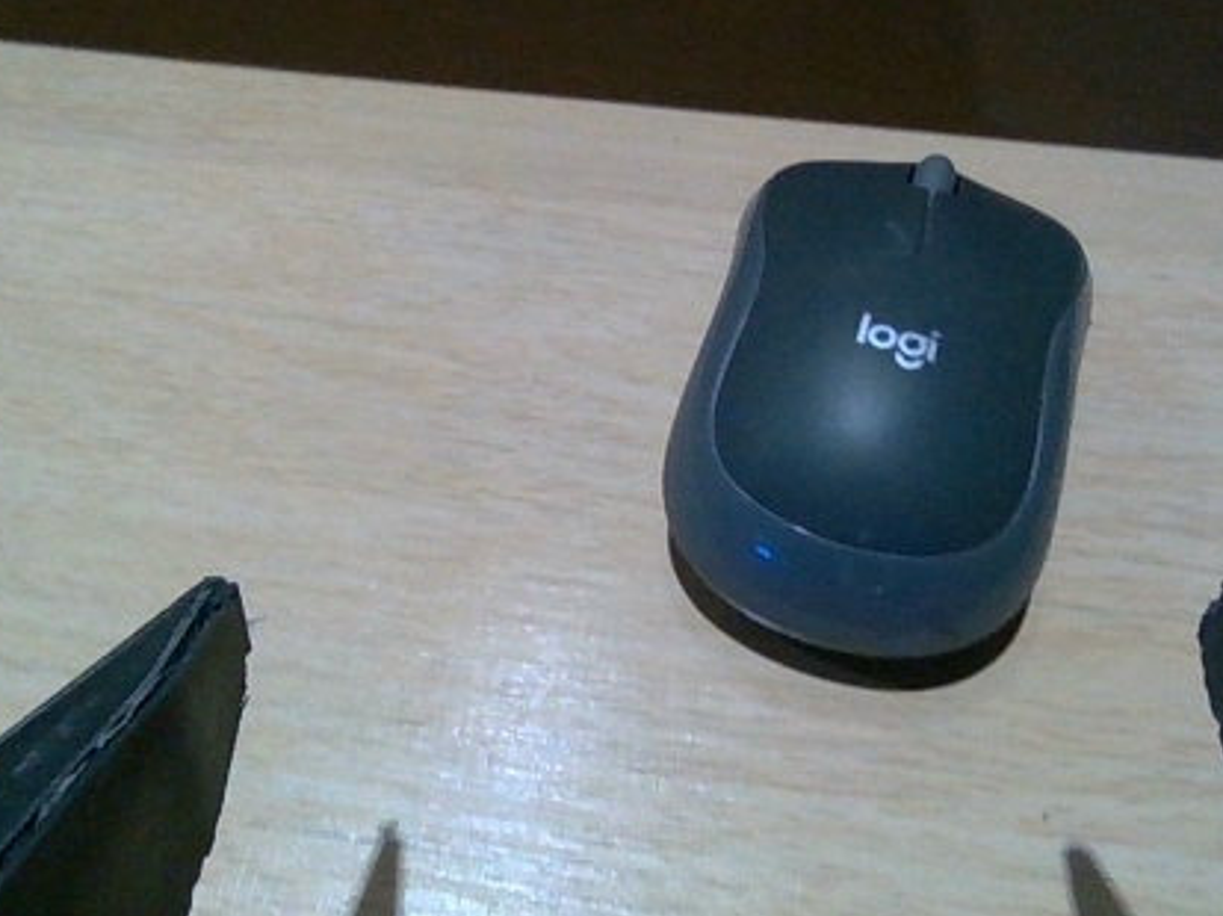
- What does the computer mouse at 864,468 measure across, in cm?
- 5.4 centimeters
